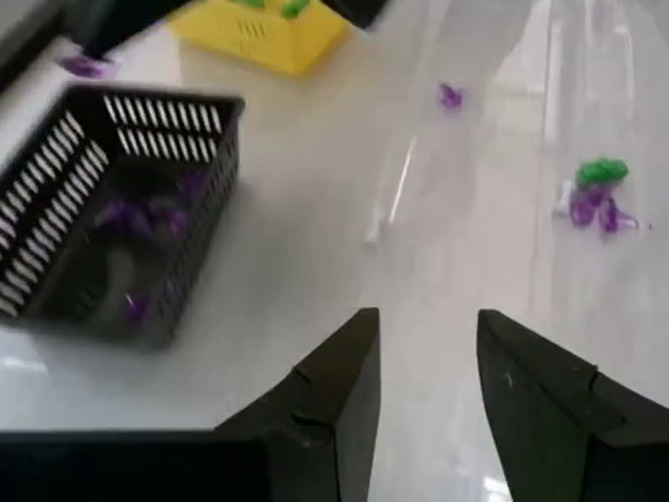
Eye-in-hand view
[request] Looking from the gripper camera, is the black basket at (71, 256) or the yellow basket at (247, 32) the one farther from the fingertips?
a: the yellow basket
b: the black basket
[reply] a
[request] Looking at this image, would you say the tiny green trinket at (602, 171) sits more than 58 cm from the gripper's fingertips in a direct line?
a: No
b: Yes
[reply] a
